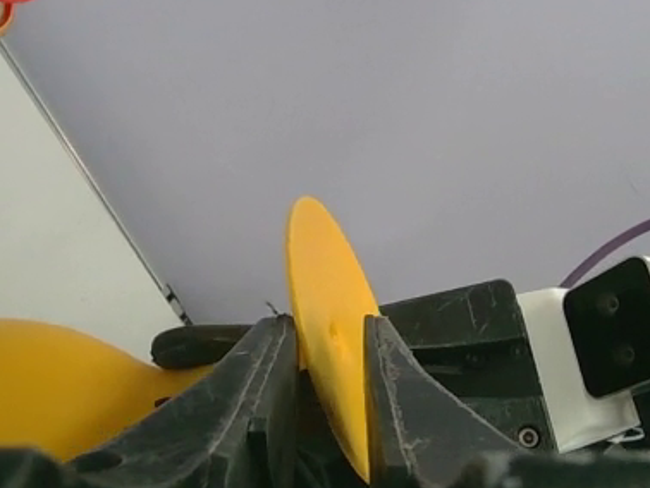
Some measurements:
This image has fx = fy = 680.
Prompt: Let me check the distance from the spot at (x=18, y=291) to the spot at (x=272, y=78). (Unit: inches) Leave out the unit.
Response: 14.4

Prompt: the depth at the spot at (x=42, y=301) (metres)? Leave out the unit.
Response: 0.638

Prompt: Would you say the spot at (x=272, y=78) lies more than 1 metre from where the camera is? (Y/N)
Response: N

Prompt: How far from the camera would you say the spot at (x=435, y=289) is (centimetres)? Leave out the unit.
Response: 88.0

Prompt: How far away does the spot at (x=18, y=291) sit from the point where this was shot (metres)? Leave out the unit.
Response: 0.618

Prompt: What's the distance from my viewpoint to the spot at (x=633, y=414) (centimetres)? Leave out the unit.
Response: 22.4

